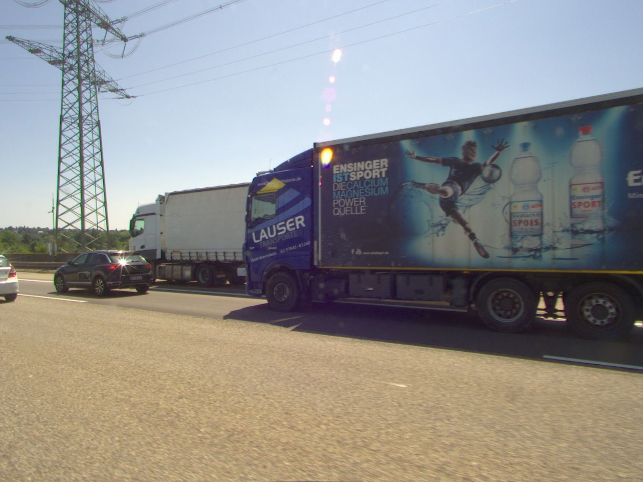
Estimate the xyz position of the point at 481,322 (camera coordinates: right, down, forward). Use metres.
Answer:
(3.35, 1.64, 8.37)

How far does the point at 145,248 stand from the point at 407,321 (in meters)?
14.0

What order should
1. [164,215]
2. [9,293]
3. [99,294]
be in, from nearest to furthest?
1. [9,293]
2. [99,294]
3. [164,215]

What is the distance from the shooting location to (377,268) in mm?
8519

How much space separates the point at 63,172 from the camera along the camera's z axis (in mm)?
71555

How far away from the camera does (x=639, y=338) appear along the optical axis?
6.94m

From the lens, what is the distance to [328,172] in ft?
30.1

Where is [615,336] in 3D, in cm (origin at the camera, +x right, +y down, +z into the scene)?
(477, 150, 657)

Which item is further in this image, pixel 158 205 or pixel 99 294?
pixel 158 205

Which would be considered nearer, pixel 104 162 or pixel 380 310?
pixel 380 310

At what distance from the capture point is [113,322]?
819 centimetres

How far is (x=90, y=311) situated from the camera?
32.3ft

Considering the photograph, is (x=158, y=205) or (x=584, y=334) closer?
(x=584, y=334)

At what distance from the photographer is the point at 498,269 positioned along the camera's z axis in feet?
24.0

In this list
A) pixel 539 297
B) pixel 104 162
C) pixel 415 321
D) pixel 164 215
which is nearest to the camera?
pixel 539 297

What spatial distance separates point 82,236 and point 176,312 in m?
80.5

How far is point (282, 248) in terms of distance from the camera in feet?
32.1

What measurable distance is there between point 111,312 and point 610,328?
10.4 m

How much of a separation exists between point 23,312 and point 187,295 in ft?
15.7

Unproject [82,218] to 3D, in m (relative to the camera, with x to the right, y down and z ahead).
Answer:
(-47.34, -4.36, 76.74)

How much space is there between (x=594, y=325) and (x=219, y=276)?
1236 centimetres

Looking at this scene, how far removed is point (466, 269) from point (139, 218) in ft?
51.2

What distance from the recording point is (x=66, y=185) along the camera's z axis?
7278cm
